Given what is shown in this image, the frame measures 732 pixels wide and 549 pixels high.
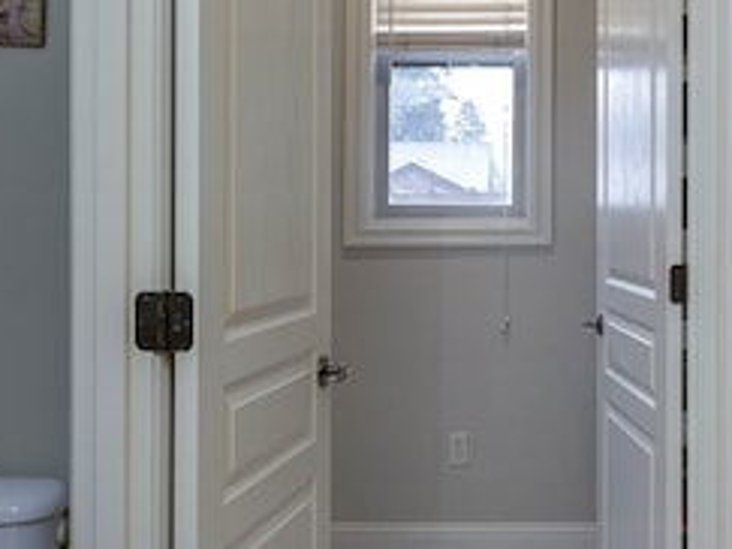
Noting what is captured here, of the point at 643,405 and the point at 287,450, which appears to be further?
the point at 643,405

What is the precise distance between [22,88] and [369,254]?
5.53 ft

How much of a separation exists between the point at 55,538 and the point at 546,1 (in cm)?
238

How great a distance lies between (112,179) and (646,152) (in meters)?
1.32

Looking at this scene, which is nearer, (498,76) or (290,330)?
(290,330)

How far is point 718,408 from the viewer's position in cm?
209

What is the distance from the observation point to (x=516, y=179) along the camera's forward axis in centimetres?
369

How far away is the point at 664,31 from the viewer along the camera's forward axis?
224 centimetres

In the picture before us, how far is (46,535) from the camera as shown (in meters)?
2.17

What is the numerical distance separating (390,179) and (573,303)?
2.63 ft

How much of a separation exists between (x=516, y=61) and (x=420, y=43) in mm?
354

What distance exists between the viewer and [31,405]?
229 centimetres

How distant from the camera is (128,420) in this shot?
1.60 meters

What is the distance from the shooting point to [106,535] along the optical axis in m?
1.60

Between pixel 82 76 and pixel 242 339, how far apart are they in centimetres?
48

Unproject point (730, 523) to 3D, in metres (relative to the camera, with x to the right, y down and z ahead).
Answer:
(0.76, 0.52, 2.09)

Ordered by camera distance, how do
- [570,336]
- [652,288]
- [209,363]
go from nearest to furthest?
1. [209,363]
2. [652,288]
3. [570,336]

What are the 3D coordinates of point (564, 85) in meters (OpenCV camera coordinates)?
(0.72, -0.67, 3.60)

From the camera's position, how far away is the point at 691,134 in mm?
2121

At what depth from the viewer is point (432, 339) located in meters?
3.72

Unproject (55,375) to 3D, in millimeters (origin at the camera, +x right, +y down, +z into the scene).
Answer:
(-623, 202, 2281)

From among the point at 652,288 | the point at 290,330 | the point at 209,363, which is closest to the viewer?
the point at 209,363

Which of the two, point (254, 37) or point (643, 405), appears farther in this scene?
point (643, 405)
